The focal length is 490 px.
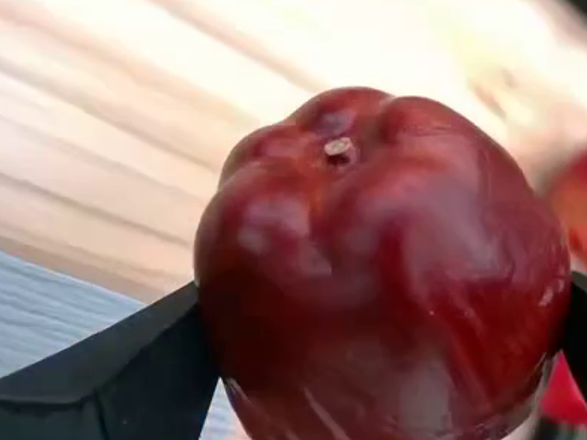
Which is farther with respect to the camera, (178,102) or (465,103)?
(465,103)

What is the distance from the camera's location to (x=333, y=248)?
7.5 centimetres

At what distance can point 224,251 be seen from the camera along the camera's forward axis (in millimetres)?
84

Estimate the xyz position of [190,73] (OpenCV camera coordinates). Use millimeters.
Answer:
(-46, -67, 227)

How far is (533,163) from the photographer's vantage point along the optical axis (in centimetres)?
29.1

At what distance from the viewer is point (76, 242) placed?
221mm

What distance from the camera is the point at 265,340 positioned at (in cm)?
8.1

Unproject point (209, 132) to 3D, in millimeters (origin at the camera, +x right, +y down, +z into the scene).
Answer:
(-38, -41, 232)

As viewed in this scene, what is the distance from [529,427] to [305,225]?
314 millimetres

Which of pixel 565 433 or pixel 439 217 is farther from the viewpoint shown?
pixel 565 433

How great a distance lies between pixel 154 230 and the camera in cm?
23.0

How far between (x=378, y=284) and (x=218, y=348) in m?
0.035

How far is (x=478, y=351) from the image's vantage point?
7.5 centimetres

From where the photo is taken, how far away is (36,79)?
21.0 cm

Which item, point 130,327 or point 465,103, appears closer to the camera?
point 130,327

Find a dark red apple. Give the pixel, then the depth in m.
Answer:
(378, 270), 0.072 m

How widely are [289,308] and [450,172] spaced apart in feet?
0.112

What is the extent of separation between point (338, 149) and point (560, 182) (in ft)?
0.760
